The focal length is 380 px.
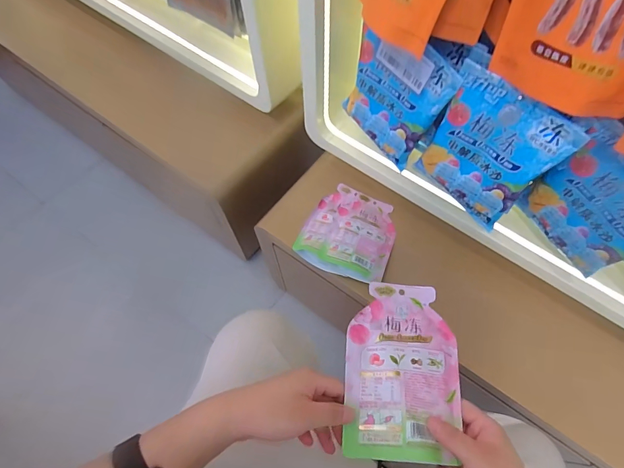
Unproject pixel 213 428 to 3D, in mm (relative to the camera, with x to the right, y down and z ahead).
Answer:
(-84, 168, 341)

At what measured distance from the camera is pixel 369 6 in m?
0.457

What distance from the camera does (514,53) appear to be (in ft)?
1.363

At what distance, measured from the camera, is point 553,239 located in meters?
0.557

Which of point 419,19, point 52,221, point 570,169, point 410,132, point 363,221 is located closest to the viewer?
point 419,19

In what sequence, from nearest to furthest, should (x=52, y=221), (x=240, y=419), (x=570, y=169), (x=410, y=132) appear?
1. (x=240, y=419)
2. (x=570, y=169)
3. (x=410, y=132)
4. (x=52, y=221)

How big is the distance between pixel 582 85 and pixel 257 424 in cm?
47.5

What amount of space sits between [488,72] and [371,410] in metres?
0.421

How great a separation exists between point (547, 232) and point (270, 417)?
488mm

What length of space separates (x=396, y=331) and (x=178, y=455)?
248 millimetres

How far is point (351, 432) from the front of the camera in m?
0.387

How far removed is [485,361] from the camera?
854 millimetres

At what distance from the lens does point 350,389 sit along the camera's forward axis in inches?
16.12

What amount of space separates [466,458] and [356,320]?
178 mm

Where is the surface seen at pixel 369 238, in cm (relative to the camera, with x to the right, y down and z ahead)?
(11.8, 0.8, 75.2)

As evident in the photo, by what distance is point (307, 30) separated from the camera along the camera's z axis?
57.7 cm

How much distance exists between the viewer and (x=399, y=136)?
608 millimetres

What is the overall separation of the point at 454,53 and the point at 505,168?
177mm

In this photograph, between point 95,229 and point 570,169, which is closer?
point 570,169

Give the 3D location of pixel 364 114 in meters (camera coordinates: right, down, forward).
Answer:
(0.090, -0.201, 0.634)

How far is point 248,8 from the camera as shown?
640mm

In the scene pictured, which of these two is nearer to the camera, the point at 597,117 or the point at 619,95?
the point at 619,95
